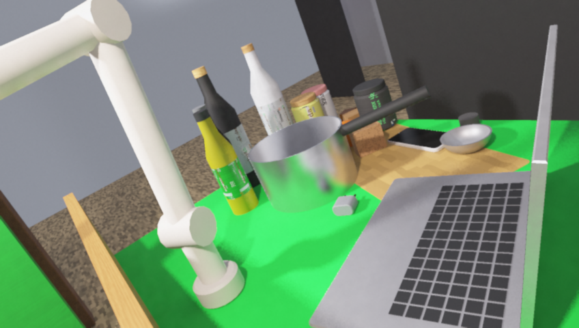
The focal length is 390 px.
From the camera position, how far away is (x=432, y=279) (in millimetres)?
449

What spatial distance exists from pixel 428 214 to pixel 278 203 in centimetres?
29.6

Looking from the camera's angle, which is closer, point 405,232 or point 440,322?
point 440,322

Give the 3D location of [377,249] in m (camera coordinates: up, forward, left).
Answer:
(-0.118, 0.535, -0.121)

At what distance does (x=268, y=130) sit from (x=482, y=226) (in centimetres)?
63.8

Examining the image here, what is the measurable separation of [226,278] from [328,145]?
0.958 feet

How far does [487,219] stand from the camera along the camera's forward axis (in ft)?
1.658

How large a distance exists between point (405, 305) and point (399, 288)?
28 millimetres

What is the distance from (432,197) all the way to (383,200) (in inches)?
3.12

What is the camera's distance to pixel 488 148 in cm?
68.9

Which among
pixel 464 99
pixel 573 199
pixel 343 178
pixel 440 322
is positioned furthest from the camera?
pixel 464 99

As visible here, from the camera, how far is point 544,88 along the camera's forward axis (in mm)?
318

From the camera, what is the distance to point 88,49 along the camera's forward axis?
1.505ft

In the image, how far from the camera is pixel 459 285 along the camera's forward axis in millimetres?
426

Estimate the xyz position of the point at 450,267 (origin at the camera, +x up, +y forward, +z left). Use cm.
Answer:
(-12.1, 45.4, -18.9)

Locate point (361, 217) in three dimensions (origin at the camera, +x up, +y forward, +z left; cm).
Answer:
(-8.9, 64.4, -12.0)

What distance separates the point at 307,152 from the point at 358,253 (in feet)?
0.704

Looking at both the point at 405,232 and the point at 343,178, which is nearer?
the point at 405,232

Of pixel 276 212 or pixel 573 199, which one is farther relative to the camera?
pixel 276 212

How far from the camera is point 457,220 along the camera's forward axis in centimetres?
52.5

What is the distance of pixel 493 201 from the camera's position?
0.533m

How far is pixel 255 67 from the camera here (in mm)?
980

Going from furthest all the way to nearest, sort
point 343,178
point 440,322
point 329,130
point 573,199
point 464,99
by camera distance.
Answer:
point 464,99 → point 329,130 → point 343,178 → point 573,199 → point 440,322
